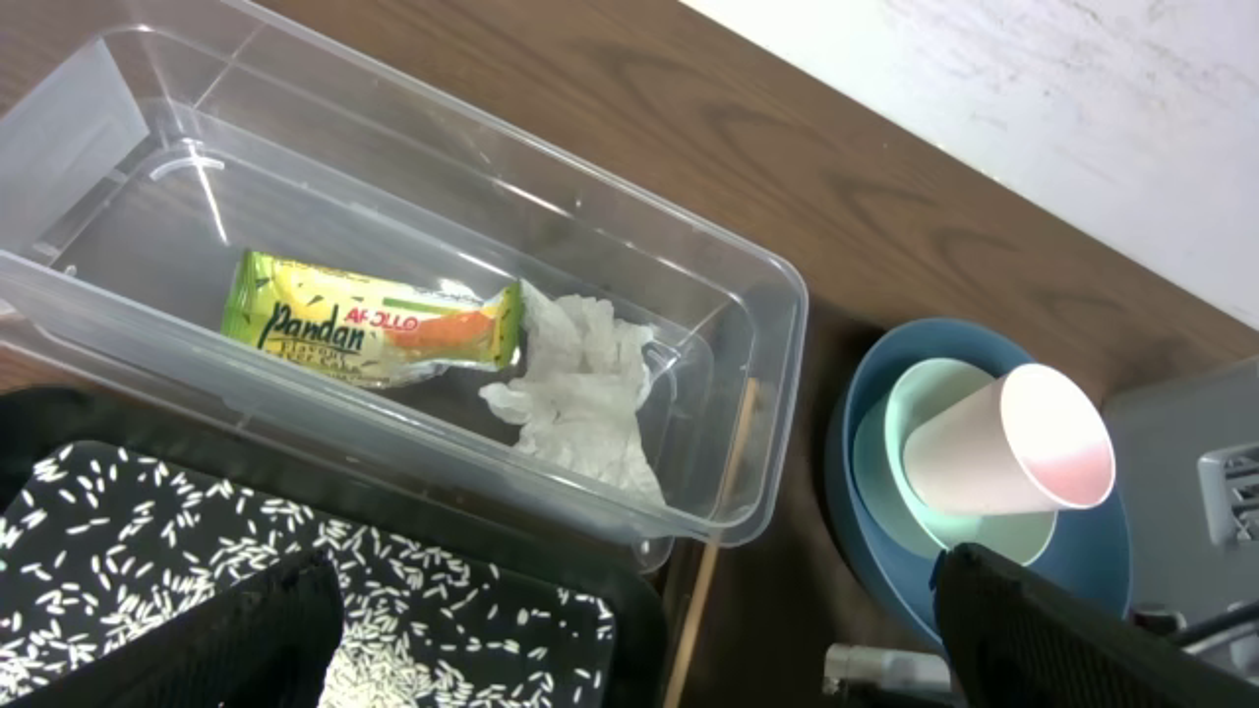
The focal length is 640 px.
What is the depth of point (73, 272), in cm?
27.8
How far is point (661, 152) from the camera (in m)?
0.434
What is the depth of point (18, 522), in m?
0.240
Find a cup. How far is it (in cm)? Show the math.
Pixel: (1012, 455)
Edge pixels: (1003, 378), (1012, 511)
Size in the image = √((1012 − 1003)² + (511 − 378)²) = 133 px
Actual size ≈ 6.8 cm
Depth = focal length × actual size ÷ size in the image = 640 × 6.8 ÷ 133 = 32.7 cm
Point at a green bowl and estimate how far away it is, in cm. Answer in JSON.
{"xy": [937, 382], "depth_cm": 36.9}
